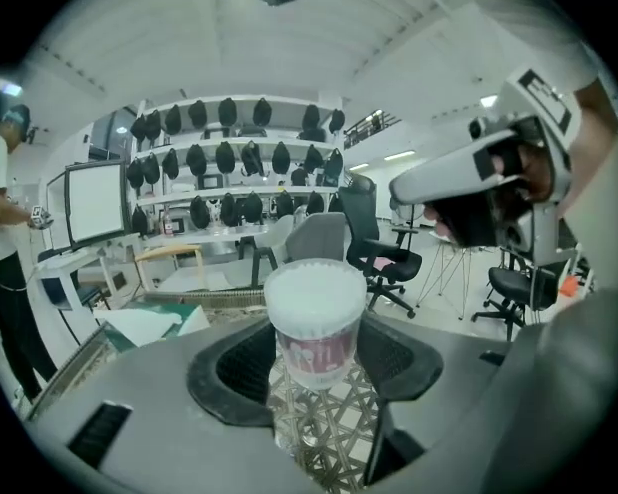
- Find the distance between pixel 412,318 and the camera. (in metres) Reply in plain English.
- About 1.05 metres from the camera.
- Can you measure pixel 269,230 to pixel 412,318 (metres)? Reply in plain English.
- Best guess: 1.42 metres.
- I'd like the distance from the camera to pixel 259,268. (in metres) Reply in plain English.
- 0.92 metres from the camera.
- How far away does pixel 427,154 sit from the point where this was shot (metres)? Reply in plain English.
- 3.39 metres, roughly.
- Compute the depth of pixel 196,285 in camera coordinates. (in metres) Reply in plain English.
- Depth: 1.29 metres.
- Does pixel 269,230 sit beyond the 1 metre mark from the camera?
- yes
